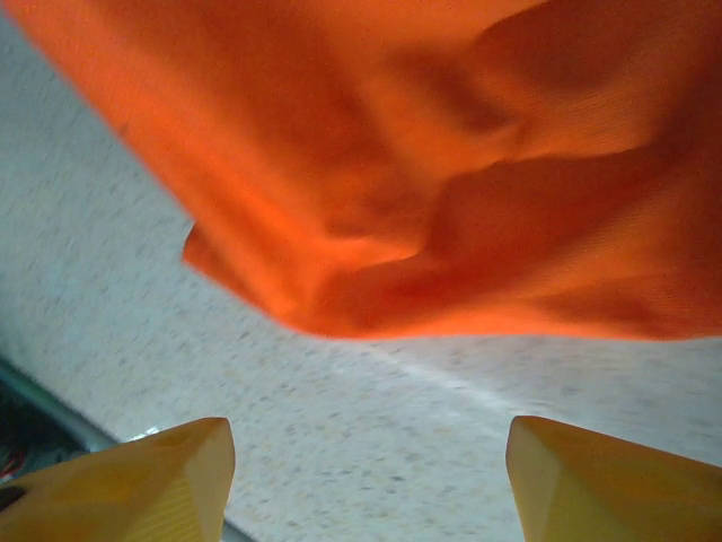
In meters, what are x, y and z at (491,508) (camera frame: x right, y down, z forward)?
(0.059, 0.107, 0.202)

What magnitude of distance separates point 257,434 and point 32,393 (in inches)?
10.46

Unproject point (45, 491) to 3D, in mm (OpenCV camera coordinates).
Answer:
(-46, 31, 63)

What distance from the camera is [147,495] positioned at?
0.06 metres

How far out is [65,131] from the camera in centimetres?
31.3

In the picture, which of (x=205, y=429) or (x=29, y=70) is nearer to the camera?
(x=205, y=429)

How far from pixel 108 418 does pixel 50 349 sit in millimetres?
87

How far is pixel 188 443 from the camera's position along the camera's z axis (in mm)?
78

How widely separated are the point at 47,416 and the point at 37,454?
0.04 meters

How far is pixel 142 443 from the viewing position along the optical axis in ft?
0.26

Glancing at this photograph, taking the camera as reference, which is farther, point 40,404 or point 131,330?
point 40,404

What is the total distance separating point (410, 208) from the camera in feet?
0.59

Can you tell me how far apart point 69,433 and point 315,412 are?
265 millimetres

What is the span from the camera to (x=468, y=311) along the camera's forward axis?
17.6cm

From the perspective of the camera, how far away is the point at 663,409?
0.16 m

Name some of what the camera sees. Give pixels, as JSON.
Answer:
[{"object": "orange t-shirt", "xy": [451, 169]}]

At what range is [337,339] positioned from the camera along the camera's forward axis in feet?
0.70

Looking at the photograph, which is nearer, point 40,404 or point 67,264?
point 67,264
